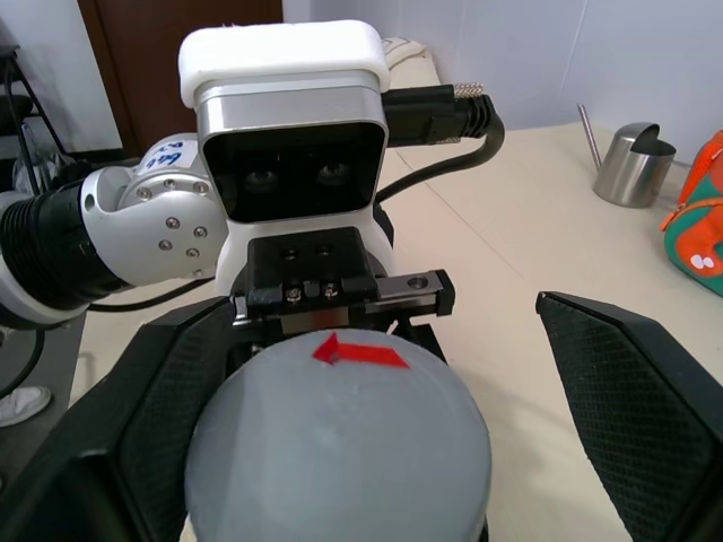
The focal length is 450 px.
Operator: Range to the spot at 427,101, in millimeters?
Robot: Close to 133 mm.
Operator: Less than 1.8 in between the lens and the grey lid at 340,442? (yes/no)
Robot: No.
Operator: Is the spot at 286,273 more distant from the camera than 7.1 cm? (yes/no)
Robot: Yes.
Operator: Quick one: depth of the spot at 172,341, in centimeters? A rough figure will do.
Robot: Its depth is about 7 cm.
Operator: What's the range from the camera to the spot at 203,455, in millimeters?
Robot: I'd say 71 mm.
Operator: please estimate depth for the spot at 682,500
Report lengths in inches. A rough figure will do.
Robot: Close to 2 in.
